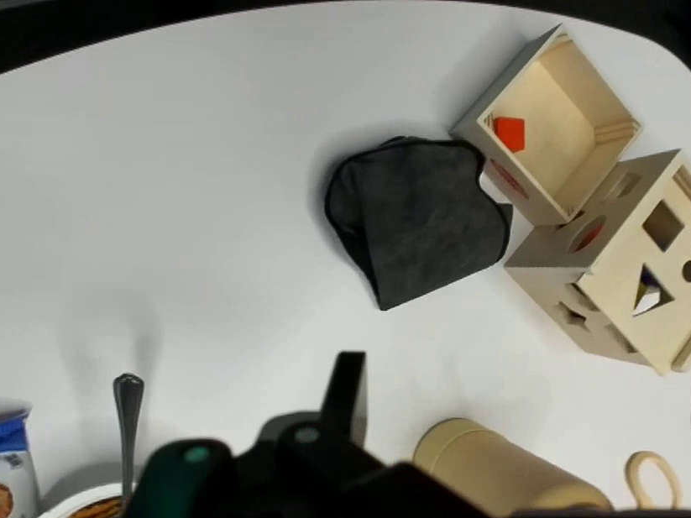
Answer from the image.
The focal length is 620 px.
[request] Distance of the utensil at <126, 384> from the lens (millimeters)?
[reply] 419 millimeters from the camera.
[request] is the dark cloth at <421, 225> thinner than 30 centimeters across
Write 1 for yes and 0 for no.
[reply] 1
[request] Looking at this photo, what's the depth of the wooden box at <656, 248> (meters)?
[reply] Roughly 0.529 meters from the viewpoint.
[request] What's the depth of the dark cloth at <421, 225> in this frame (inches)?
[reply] It's about 21.1 inches away.
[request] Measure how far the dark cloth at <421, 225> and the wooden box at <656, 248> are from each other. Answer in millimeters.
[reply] Straight line: 203 millimeters.
